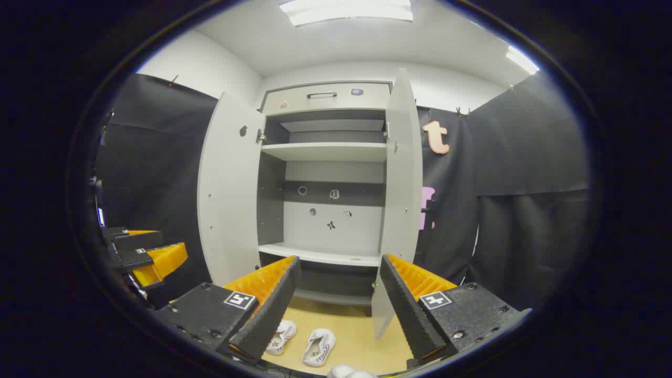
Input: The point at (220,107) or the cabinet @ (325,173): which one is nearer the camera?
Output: The point at (220,107).
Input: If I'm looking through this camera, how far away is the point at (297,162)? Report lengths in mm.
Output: 832 millimeters.
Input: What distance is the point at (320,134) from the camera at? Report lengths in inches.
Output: 32.4 inches.
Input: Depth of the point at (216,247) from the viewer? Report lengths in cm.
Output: 36.2 centimeters.
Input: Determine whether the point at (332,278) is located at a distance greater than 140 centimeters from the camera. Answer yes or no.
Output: No.
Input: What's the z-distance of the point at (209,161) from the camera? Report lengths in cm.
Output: 34.2 centimeters.
